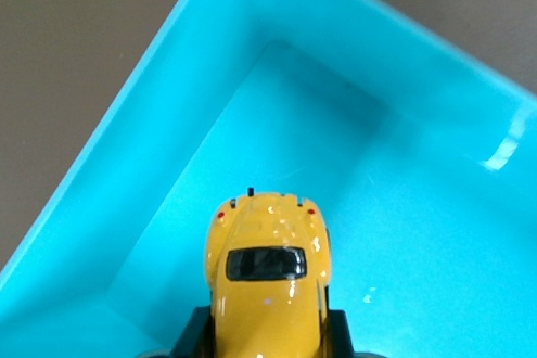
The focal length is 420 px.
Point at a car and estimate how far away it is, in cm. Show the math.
Position in the image: (267, 246)
Endpoints: (212, 314), (327, 314)
Apparent size = 327 - 212 = 115 px
True size ≈ 3.9 cm
Distance = focal length * true size / apparent size = 420 * 3.9 / 115 = 14.2 cm
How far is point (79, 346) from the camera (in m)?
0.231
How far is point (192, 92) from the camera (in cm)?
23.8
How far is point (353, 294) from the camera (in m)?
0.274
